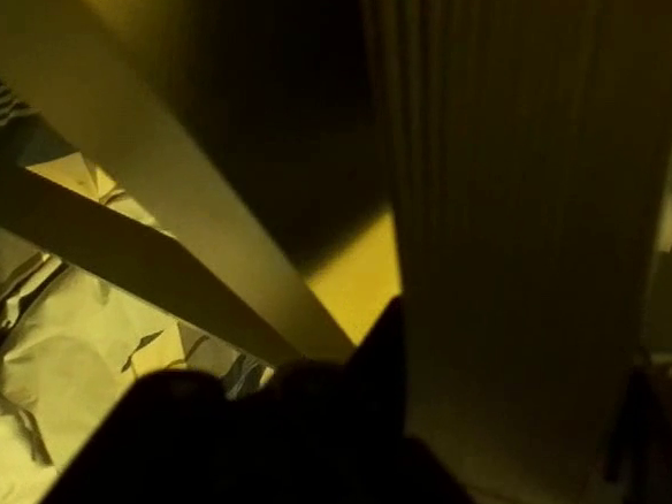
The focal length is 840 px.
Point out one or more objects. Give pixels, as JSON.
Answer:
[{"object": "book", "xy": [527, 117]}]

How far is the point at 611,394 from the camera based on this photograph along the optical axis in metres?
0.131

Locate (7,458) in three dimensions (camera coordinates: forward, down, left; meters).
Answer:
(0.754, 0.185, 0.295)

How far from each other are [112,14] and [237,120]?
0.030 metres

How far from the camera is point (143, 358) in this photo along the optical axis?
3.120ft

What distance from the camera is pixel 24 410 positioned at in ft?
2.476

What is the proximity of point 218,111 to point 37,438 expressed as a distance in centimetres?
71.9

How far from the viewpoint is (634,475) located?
12.9cm

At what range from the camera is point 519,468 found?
13.3 centimetres

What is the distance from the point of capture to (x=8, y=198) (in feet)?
2.205

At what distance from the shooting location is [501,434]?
5.06 inches

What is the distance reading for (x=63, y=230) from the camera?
661 mm

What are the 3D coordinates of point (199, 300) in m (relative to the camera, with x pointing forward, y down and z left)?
(0.628, 0.036, 0.102)

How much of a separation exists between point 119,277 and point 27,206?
4.12 inches
